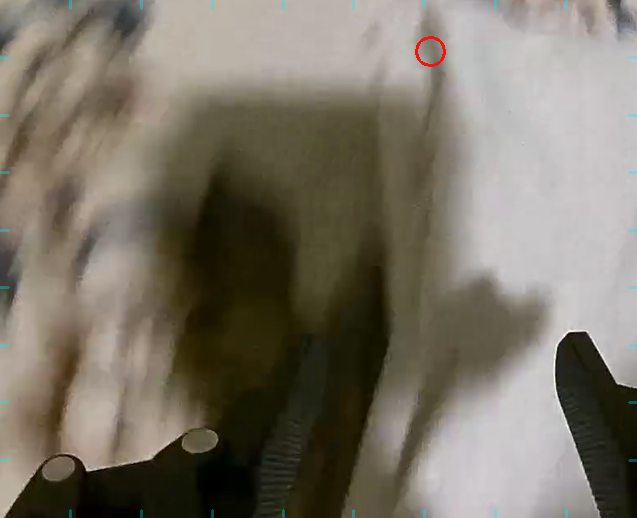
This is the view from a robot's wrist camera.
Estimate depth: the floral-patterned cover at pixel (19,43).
17.4cm

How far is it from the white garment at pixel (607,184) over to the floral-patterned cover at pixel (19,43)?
30.1cm

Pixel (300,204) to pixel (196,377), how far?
8.0cm

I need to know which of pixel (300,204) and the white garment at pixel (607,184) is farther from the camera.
the white garment at pixel (607,184)

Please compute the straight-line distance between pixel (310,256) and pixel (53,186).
10.7cm

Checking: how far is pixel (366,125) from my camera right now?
21.2cm

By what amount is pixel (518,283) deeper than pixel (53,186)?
4.7cm

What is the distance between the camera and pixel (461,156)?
22.1cm

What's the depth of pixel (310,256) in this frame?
20.4cm

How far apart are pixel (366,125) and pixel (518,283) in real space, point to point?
10.2cm

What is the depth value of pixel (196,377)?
18.9cm

